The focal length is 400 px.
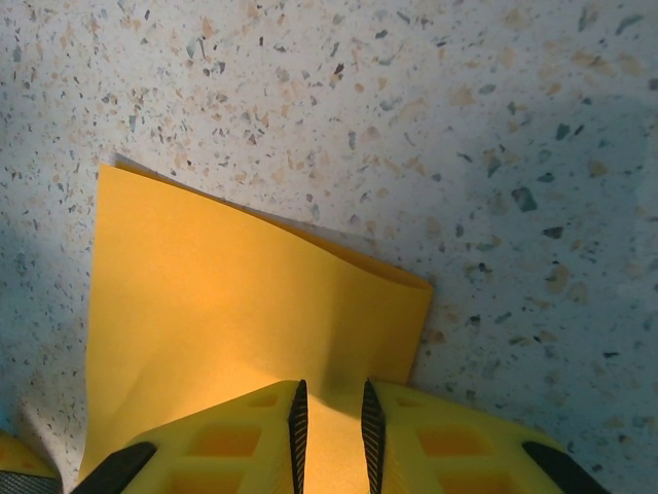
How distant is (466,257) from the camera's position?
79mm

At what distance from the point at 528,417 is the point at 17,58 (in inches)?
6.84

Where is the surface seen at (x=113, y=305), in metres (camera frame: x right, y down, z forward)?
(-0.068, 0.017, 0.126)

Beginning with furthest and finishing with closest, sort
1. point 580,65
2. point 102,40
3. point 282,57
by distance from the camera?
1. point 102,40
2. point 282,57
3. point 580,65

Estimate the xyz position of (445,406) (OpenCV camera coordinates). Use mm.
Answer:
(22, 29, 76)

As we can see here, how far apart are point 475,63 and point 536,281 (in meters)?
0.041

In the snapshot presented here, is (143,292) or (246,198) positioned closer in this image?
(246,198)

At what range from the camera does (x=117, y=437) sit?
137 millimetres

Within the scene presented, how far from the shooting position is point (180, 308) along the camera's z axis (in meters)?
0.113

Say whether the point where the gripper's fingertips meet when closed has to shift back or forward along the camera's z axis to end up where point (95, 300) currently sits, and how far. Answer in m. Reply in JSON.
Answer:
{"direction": "forward", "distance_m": 0.037}

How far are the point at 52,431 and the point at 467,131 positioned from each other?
185 millimetres

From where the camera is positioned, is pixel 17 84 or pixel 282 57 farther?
pixel 17 84

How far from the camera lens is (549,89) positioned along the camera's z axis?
0.223 ft

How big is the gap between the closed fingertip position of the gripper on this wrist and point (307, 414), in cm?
1.2

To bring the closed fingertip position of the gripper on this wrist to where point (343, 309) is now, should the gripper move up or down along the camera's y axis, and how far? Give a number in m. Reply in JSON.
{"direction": "up", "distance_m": 0.022}

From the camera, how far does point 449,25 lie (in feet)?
0.238

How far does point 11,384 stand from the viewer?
0.165m

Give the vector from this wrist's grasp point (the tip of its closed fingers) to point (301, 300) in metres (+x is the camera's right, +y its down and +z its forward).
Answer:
(-0.008, -0.023, 0.002)

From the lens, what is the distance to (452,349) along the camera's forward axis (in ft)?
0.273

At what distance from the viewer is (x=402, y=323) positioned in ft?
0.282

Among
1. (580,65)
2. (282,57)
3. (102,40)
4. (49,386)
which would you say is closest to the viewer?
(580,65)

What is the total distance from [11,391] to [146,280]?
10.6cm

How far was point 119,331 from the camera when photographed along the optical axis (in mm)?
127

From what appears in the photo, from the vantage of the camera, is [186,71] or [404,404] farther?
[186,71]

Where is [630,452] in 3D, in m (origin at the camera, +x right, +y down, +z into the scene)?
(0.055, 0.036, 0.072)

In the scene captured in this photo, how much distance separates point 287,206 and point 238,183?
0.015 m
